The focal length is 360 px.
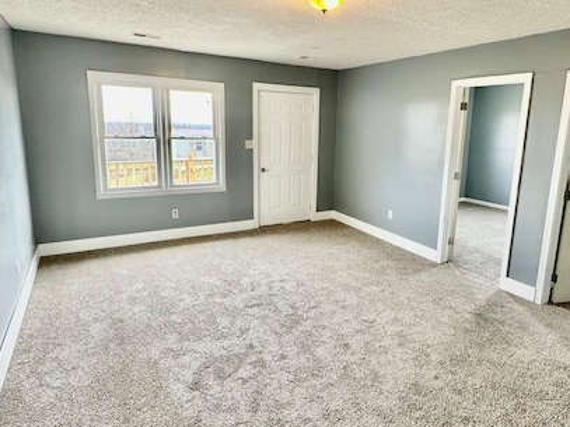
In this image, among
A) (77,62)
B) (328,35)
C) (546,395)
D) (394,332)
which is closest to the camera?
(546,395)

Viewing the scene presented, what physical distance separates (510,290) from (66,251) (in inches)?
189

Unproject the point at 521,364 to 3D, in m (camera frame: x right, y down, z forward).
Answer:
(1.59, 1.00, 2.41)

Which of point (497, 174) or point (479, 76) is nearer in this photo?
point (479, 76)

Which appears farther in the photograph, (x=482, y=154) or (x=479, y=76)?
(x=482, y=154)

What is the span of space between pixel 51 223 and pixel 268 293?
2669 mm

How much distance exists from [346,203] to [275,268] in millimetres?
2150

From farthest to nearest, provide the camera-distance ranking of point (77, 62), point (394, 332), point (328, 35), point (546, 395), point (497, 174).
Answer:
point (497, 174) > point (77, 62) > point (328, 35) > point (394, 332) > point (546, 395)

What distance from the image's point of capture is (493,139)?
6909mm

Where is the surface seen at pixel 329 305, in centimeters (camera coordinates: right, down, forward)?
(40, 79, 321)

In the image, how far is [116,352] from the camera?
8.52 feet

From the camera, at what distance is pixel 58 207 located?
422cm

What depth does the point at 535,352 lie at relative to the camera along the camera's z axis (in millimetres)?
2548

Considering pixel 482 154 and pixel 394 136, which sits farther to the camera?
pixel 482 154

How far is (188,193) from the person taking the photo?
488 cm

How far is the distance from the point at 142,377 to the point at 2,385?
2.54ft

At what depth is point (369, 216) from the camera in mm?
5292

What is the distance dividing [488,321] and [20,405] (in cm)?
322

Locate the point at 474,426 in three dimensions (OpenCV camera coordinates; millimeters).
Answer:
(997, 1106, 1926)

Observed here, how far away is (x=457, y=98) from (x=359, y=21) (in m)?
1.62

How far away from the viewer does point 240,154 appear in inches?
200

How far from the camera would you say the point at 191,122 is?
467 centimetres

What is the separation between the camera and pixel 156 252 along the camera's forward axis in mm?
4457
